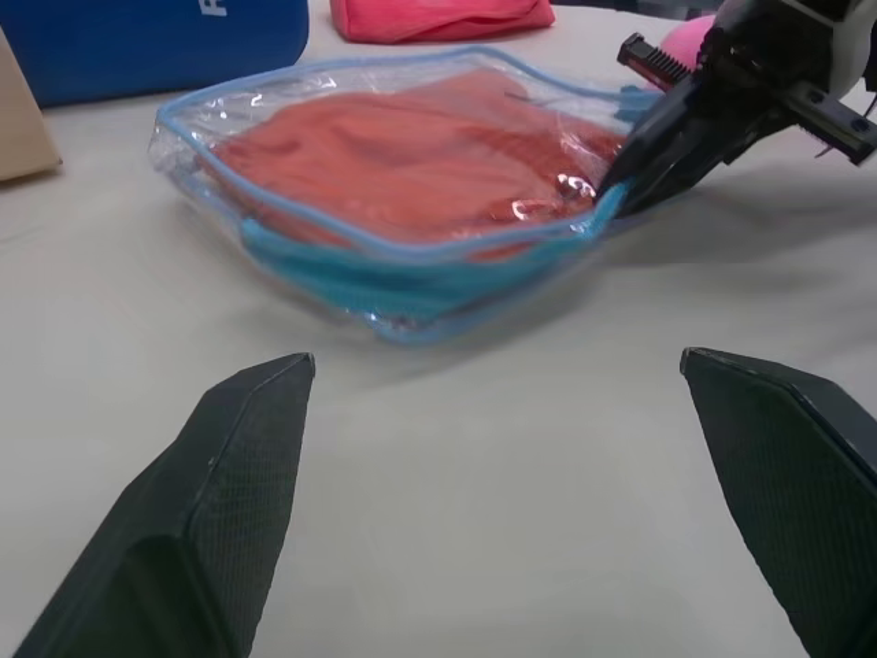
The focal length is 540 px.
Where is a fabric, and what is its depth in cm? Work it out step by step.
Pixel: (370, 21)
Edges: (335, 21), (552, 21)
Apparent size = 552 - 335 = 217 px
True size ≈ 23.9 cm
Distance = focal length · true size / apparent size = 540 · 23.9 / 217 = 59.5 cm
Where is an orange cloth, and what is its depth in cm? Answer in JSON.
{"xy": [452, 158], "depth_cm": 23.6}
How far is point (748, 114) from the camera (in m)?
0.225
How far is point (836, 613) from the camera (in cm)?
6.3
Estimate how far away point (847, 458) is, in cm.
6.2
